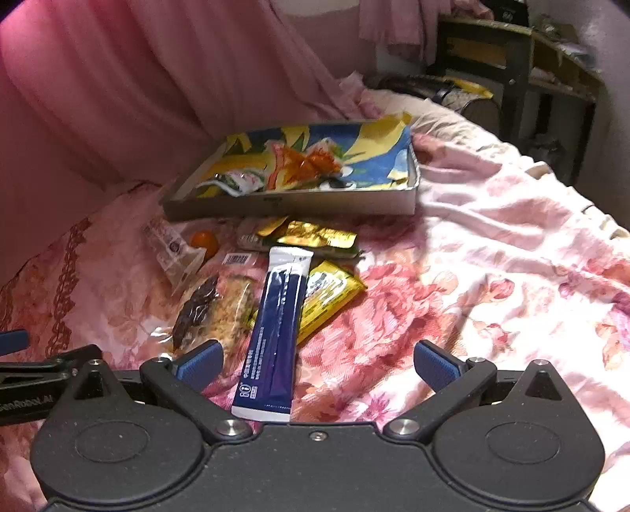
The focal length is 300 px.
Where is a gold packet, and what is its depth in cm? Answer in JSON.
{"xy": [331, 286], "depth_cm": 28.0}
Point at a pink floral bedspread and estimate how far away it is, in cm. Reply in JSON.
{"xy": [497, 272], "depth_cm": 28.0}
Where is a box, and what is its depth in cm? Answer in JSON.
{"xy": [342, 201], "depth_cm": 33.2}
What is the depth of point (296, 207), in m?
0.348
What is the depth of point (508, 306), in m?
0.249
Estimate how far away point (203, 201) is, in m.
0.359
